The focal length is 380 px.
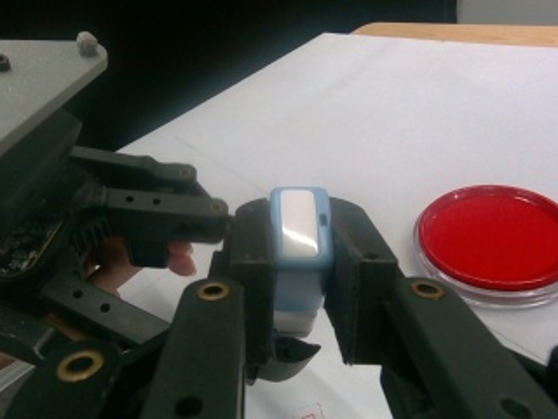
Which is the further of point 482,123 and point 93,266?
point 482,123

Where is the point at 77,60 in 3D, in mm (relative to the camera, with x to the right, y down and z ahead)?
(-58, -43, 106)

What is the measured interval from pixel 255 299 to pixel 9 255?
0.289 ft

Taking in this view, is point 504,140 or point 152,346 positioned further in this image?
point 504,140

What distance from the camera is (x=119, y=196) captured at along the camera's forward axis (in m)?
0.142

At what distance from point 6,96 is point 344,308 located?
0.095 m

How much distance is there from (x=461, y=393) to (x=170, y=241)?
12.2cm

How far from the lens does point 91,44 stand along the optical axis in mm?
107

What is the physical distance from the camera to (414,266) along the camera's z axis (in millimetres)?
222

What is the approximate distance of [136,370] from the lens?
0.062 meters

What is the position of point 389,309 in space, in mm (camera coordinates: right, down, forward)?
(21, 19, 74)

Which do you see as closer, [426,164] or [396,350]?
[396,350]

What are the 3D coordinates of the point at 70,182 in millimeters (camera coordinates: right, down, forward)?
(-75, -10, 133)

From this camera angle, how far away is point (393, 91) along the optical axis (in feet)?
1.261

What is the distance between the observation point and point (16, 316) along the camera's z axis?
0.351ft

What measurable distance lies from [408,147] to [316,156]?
0.076 metres

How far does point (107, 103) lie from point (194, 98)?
14.2 centimetres

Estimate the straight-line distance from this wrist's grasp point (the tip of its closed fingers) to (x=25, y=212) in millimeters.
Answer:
84

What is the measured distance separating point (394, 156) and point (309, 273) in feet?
0.786

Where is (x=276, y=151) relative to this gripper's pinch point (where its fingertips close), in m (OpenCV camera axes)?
(-0.007, -0.064, 0.248)

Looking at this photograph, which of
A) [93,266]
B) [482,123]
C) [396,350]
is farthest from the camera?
[482,123]

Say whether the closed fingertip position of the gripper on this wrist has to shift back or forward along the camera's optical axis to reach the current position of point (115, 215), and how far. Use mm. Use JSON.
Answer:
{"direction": "forward", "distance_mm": 29}

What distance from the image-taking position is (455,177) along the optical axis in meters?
0.268

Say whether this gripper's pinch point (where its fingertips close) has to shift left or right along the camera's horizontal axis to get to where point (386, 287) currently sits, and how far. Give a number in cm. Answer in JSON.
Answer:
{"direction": "right", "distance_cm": 1.7}

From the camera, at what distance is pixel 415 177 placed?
11.00 inches

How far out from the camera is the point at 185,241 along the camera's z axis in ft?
0.483

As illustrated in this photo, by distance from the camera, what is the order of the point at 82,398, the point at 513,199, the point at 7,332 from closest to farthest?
the point at 82,398 < the point at 7,332 < the point at 513,199
